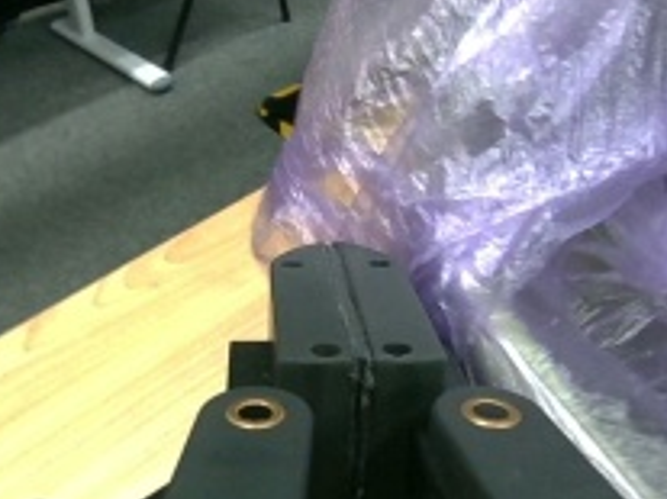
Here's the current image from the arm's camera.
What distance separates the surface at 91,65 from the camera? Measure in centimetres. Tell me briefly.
About 183.6 cm from the camera.
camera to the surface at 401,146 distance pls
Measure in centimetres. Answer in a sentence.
The camera is 13.2 cm from the surface at 401,146.
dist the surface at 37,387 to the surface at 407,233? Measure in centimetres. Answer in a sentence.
I get 25.1 cm.
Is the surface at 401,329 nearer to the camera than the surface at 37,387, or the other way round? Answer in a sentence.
The surface at 401,329 is nearer.
